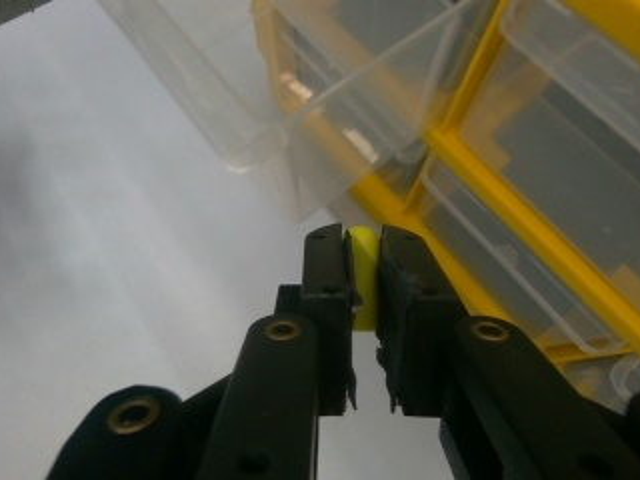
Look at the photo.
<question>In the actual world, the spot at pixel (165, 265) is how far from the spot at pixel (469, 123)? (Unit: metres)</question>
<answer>0.22</answer>
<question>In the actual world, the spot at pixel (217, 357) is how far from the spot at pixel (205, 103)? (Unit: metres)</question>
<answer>0.20</answer>
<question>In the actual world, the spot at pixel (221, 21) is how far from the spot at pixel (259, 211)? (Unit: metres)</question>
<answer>0.12</answer>
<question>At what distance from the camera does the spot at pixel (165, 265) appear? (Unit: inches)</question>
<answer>12</answer>
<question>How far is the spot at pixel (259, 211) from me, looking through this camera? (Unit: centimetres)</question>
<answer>32</answer>
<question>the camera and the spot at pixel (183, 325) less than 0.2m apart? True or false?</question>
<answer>false</answer>
